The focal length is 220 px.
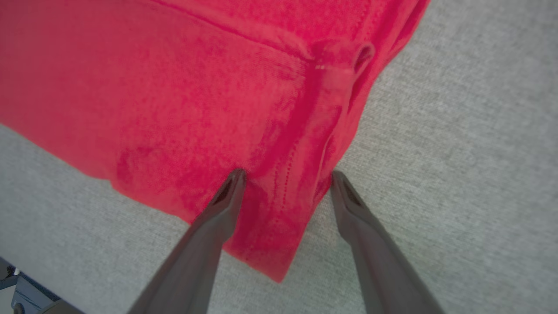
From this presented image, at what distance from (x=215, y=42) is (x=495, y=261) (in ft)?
0.507

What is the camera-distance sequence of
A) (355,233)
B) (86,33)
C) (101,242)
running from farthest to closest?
(101,242), (86,33), (355,233)

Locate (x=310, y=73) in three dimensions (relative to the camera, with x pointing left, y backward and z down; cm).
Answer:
(-1.3, -8.4, -3.2)

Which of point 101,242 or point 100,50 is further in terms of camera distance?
point 101,242

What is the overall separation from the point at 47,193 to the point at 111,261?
0.185 feet

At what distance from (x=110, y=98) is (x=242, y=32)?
7.0cm

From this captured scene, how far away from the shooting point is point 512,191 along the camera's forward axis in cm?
8.5

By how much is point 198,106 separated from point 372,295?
0.095 metres

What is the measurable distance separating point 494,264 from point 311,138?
0.329 ft

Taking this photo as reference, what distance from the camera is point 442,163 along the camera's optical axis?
0.087 m

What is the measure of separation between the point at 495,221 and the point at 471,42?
0.245ft

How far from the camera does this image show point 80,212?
0.122m

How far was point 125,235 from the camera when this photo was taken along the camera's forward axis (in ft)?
0.391

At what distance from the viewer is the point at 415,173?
89mm

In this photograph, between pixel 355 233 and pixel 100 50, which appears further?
pixel 100 50

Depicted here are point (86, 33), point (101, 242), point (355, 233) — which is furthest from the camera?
point (101, 242)

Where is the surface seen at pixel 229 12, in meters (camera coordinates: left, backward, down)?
(0.020, -0.086, -0.058)

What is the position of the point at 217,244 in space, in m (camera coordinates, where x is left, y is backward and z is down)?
(0.021, -0.074, 0.031)

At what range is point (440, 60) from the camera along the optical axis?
0.266ft

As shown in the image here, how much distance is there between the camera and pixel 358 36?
80 millimetres

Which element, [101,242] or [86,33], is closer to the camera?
[86,33]

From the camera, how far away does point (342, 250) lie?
0.100 meters

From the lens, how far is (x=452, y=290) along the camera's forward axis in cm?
9.5
